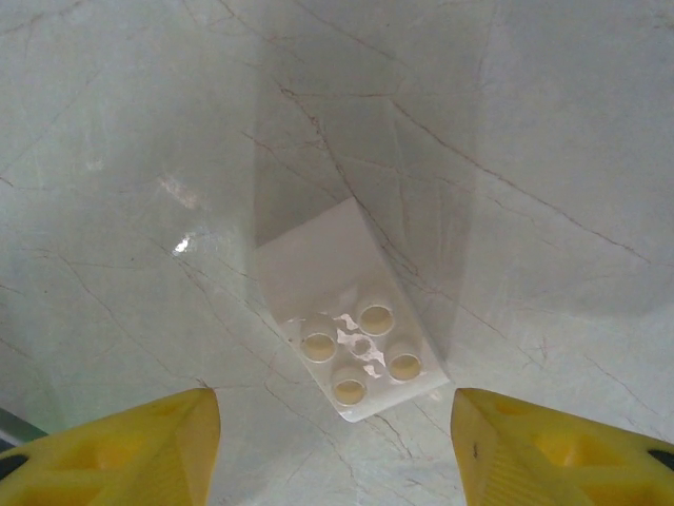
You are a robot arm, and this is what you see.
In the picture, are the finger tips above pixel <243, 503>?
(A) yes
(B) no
(A) yes
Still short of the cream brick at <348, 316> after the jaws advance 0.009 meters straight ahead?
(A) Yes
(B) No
(A) Yes
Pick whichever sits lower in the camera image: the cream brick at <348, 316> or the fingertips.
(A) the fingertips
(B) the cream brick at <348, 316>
(A) the fingertips
